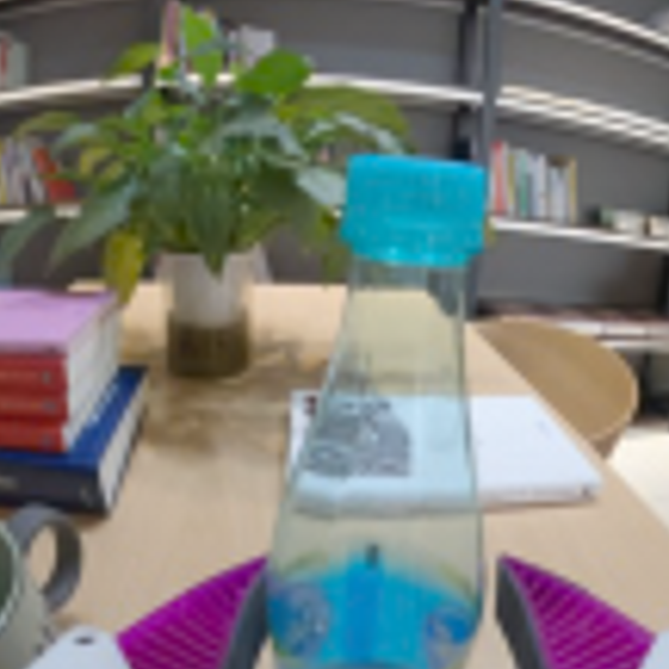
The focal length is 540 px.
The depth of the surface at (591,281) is 2.129 meters.
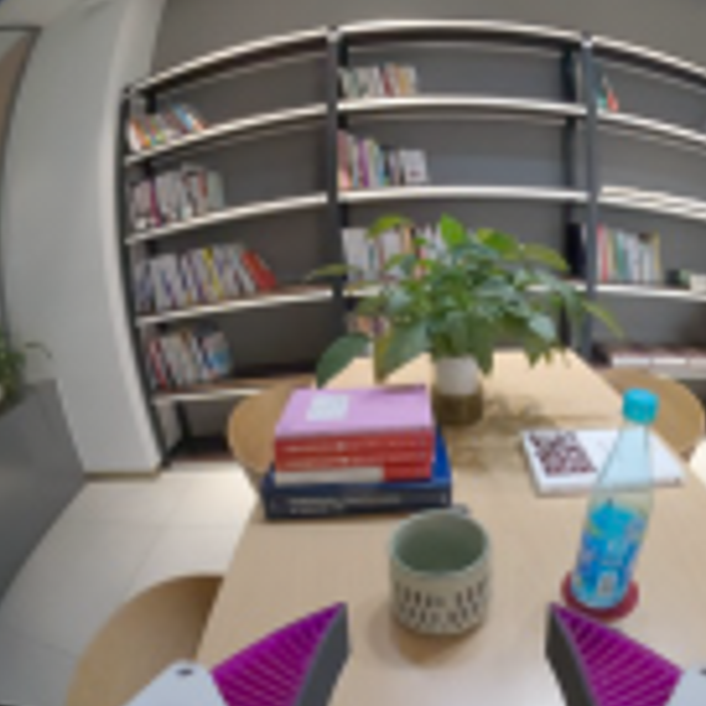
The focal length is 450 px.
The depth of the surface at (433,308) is 0.694 meters.
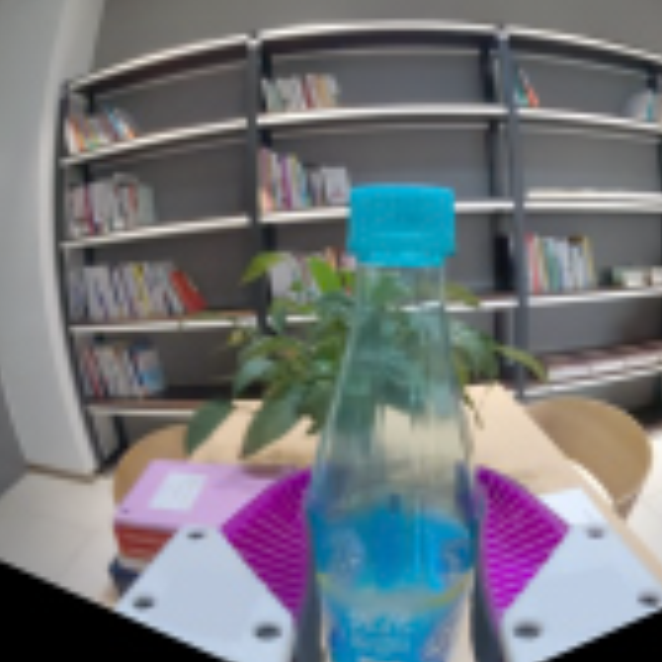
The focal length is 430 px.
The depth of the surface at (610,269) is 1.888 meters.
